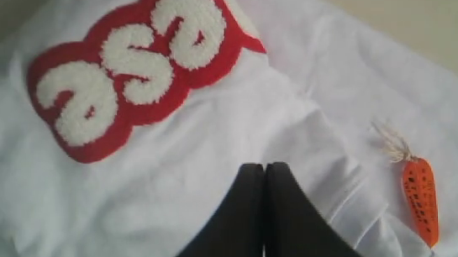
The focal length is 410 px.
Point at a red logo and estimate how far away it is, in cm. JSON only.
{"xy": [166, 44], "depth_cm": 25.8}
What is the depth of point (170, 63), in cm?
25.5
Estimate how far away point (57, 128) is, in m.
0.250
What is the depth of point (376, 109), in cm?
25.6
